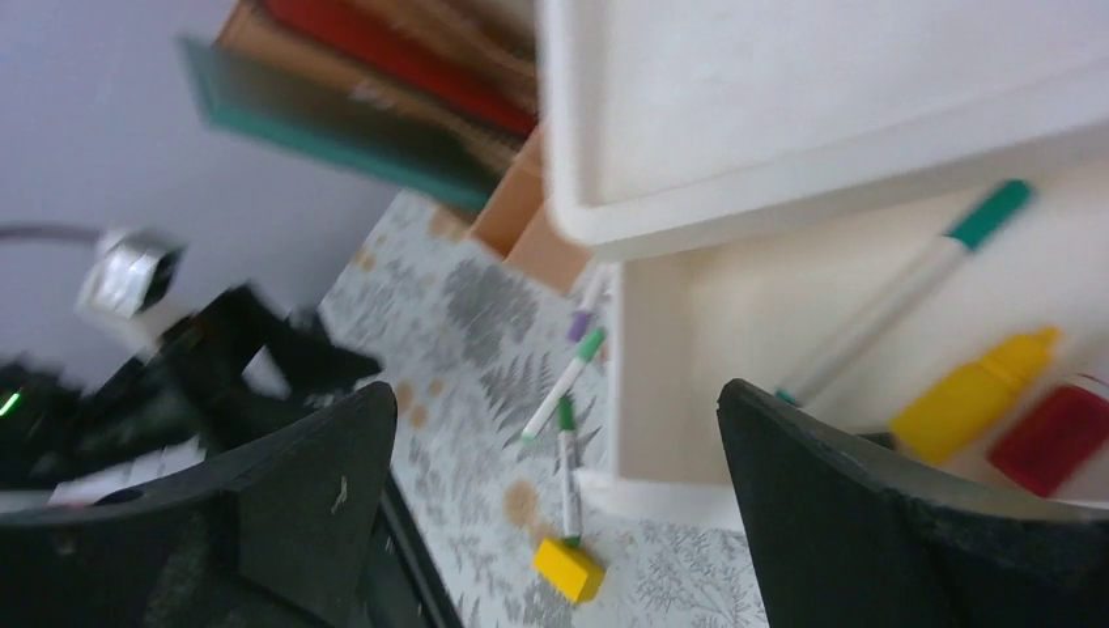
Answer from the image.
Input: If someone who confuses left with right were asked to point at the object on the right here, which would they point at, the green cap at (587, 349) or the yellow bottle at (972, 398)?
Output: the green cap
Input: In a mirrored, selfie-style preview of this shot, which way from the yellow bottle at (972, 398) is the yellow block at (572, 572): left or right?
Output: right
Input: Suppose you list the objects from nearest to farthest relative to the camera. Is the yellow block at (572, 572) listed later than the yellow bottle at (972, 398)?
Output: yes
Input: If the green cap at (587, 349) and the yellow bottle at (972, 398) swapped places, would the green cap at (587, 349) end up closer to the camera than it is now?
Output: yes
